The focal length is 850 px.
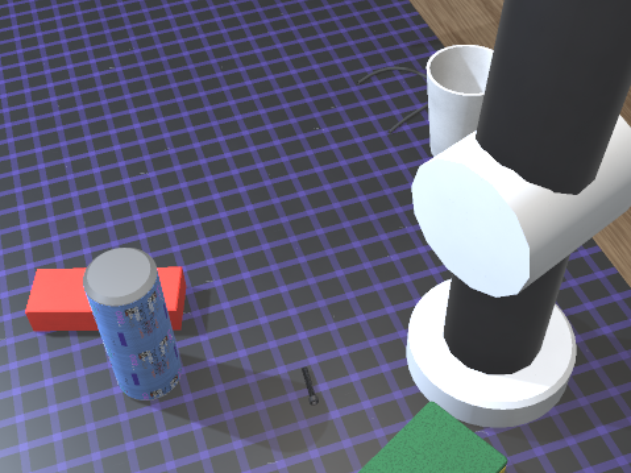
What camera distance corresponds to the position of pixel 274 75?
0.955 m

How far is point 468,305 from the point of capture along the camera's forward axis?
0.607 metres

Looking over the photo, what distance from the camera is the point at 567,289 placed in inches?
29.40

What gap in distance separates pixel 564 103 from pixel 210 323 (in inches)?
15.10

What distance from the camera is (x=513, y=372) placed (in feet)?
2.127

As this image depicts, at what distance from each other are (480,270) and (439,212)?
0.147ft

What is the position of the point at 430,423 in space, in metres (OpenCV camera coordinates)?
(0.083, 0.136, 0.625)

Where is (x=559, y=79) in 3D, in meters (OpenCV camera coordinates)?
(0.123, -0.080, 0.439)

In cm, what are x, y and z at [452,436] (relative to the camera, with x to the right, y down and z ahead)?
(9.8, 14.4, 61.7)

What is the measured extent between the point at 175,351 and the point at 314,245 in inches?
7.10

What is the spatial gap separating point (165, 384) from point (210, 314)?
0.287 ft

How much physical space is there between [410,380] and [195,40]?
518mm

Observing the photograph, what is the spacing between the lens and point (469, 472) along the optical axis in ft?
1.965

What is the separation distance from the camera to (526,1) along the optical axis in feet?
1.392

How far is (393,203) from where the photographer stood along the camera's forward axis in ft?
2.687

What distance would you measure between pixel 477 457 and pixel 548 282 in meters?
0.135

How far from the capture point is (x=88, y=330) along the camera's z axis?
72.4 centimetres

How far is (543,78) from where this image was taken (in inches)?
17.44
